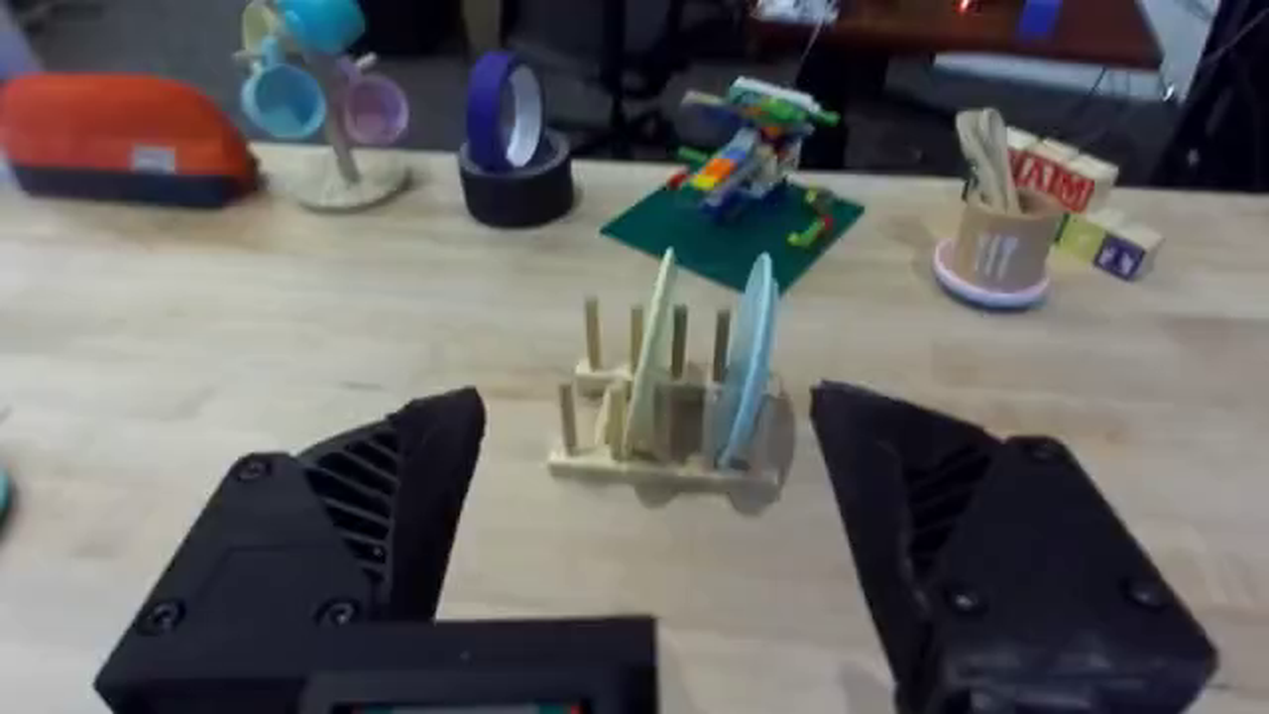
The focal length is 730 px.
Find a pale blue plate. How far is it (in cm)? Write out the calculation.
Position in the image: (742, 395)
Edge pixels: (730, 462), (767, 255)
Apparent span = sqrt((767 - 730)**2 + (462 - 255)**2) = 210 px
Physical span ~ 10.3 cm
Depth = focal length * physical span / apparent span = 730 * 10.3 / 210 = 35.8 cm
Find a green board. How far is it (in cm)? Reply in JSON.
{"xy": [663, 225], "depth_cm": 59.3}
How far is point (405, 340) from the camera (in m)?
0.50
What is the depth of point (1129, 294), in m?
0.52
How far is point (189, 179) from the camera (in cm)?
61.6
